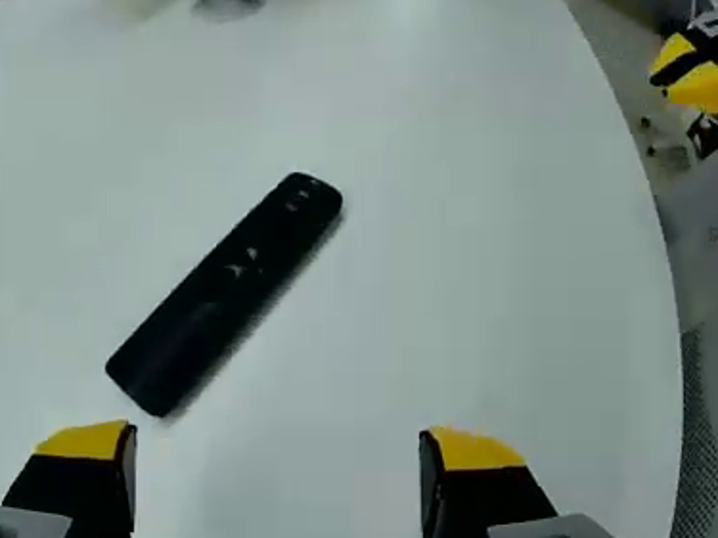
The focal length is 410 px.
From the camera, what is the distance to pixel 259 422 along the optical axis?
168mm

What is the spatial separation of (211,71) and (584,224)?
32.4 cm

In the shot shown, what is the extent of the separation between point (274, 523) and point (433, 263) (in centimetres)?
15.5

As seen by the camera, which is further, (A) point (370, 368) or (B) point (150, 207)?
(B) point (150, 207)

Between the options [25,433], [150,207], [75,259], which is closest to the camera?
[25,433]

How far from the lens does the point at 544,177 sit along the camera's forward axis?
0.276 meters

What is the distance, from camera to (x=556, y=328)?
8.33 inches

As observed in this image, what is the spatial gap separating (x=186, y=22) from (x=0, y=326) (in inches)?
14.53

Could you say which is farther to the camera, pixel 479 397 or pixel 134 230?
pixel 134 230

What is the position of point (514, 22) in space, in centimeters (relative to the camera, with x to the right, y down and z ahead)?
(22.7, -31.9, 44.4)

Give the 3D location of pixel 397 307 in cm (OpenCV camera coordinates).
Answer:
(2.0, 2.0, 20.7)

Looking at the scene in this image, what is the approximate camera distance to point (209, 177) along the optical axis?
238 mm

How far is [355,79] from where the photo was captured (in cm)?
31.3

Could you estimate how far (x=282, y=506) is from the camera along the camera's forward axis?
150 millimetres

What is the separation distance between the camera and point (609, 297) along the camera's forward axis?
227 mm

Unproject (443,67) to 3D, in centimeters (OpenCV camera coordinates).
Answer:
(8.6, -18.3, 34.1)

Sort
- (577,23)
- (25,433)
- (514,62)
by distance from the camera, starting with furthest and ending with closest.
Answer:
(577,23)
(514,62)
(25,433)

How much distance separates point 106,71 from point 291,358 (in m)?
0.329

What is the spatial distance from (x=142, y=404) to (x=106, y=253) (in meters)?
0.098

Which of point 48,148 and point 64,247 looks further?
point 48,148

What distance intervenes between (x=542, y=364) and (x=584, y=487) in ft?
0.242

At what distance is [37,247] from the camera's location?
0.193 metres

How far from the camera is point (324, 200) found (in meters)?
0.223
